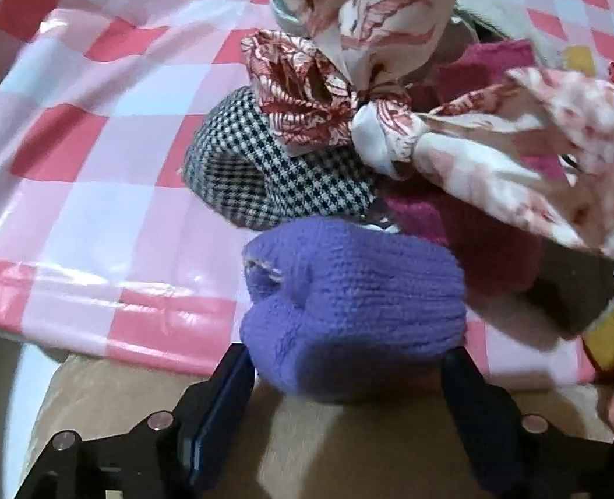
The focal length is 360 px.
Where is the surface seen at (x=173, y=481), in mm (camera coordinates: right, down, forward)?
(-30, 48, 61)

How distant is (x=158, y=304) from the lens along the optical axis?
0.483 ft

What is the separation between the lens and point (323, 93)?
103 mm

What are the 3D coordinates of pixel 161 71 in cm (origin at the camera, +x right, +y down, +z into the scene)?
(-10.6, -12.5, 21.9)

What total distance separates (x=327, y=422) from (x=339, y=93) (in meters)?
0.119

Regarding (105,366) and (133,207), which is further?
(133,207)

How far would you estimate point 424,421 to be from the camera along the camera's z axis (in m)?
0.130

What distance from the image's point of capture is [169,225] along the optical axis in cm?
16.5

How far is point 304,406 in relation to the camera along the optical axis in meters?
0.132

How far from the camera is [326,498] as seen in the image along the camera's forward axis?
0.115 m

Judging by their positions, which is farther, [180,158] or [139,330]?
[180,158]

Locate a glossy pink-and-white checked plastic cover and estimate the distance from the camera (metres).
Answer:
(79, 101), 0.193 metres

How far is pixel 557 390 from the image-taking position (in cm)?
13.6

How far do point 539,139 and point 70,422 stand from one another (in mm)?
199

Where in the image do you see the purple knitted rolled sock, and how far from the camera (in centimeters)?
[353,311], 8.4 centimeters

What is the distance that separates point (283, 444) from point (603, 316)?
0.524ft

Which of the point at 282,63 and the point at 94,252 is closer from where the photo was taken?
the point at 282,63

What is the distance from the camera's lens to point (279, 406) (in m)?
0.132
